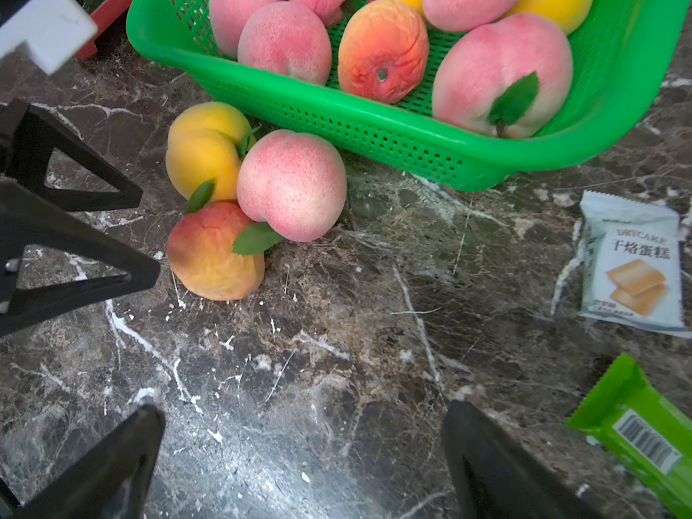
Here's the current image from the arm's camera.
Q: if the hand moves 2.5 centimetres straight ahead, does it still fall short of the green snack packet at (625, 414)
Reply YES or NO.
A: YES.
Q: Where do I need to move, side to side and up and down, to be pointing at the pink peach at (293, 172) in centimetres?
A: left: 0.9 / up: 3.8
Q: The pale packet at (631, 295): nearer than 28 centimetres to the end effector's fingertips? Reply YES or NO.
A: YES.
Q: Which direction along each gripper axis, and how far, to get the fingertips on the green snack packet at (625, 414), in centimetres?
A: right: 17.8 / down: 6.7 / forward: 5.1
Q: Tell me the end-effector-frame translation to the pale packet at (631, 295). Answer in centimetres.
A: right: 20.0 / down: 2.2 / forward: 9.4
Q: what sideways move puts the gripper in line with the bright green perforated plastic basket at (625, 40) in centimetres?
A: right: 16.7
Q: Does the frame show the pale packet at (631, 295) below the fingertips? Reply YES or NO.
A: NO.
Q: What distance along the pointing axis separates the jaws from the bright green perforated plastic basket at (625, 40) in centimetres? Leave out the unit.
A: 12.7
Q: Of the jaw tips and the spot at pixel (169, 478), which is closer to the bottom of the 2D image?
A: The spot at pixel (169, 478).
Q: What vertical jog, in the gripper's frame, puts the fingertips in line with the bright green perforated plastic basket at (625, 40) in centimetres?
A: up: 10.6
